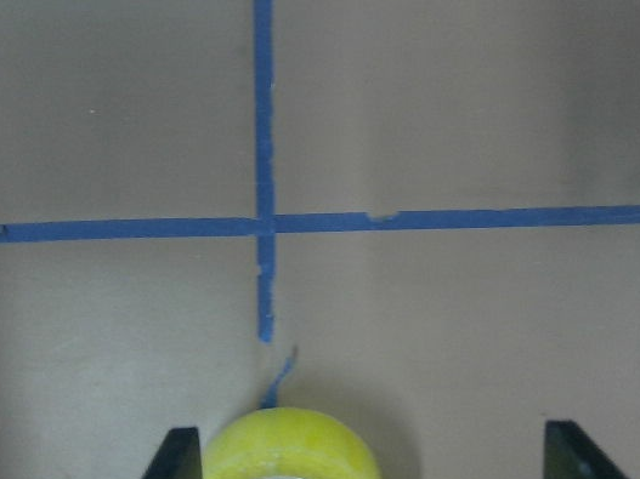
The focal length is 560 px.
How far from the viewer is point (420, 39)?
0.291 meters

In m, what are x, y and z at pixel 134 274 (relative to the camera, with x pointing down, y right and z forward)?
(0.019, -0.098, 0.299)

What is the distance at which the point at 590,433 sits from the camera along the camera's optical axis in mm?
307

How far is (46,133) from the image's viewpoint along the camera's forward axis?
293mm

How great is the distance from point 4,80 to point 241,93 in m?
0.122

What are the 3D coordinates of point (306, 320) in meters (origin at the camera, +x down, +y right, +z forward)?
(0.043, -0.007, 0.301)

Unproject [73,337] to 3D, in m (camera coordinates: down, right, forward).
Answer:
(0.052, -0.131, 0.301)

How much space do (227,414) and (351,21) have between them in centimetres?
21.8

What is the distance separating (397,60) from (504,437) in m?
0.211

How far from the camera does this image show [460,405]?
30.5cm

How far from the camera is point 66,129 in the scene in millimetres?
293

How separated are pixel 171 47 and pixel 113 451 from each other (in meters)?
0.217

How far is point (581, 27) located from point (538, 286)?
5.44 inches

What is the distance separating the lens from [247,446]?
0.868 feet

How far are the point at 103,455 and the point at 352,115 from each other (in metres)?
0.226

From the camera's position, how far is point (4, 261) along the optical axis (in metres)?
0.298

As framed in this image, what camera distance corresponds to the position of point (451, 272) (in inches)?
11.81

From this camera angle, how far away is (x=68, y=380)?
30.2 cm
